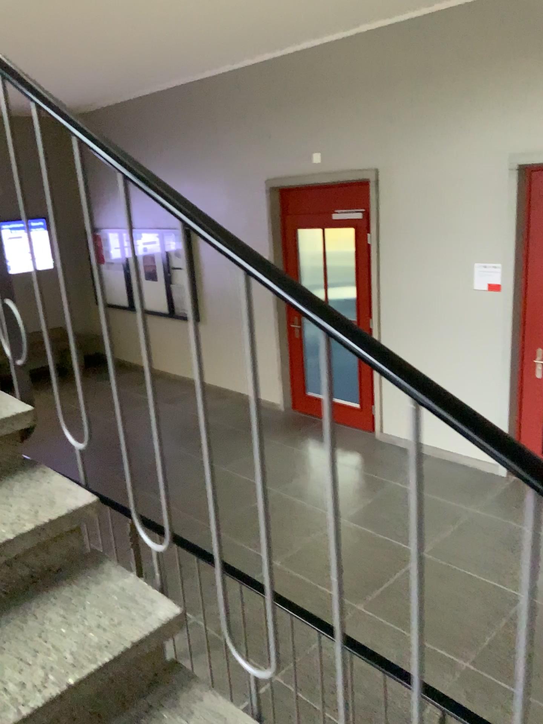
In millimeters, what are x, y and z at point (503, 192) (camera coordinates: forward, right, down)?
(4352, 1680, -1165)

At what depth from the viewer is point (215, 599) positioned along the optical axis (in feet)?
7.93

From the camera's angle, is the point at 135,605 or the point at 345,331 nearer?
the point at 345,331

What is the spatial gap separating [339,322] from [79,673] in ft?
2.68

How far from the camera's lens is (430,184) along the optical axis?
479cm

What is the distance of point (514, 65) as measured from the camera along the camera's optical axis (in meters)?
4.12

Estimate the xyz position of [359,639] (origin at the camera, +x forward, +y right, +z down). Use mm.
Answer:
(2947, 434, 1391)

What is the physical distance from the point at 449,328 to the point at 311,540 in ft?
6.96

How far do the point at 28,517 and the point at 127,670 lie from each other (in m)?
0.41

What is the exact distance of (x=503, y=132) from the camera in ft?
14.0

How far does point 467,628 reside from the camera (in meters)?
3.23

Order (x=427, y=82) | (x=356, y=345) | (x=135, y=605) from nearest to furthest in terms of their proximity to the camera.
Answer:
(x=356, y=345)
(x=135, y=605)
(x=427, y=82)

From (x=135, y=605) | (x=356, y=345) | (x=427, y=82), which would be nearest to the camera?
(x=356, y=345)

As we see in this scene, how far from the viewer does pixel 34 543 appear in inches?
52.8

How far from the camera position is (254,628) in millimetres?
3311

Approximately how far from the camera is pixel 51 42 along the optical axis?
4.24 meters

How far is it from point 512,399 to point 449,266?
3.76 ft

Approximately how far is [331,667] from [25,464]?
6.87 ft

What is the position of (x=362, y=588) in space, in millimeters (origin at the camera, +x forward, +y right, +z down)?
(3424, 520, 1328)

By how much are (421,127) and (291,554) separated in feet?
11.0

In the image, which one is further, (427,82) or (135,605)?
(427,82)

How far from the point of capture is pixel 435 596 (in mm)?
3527
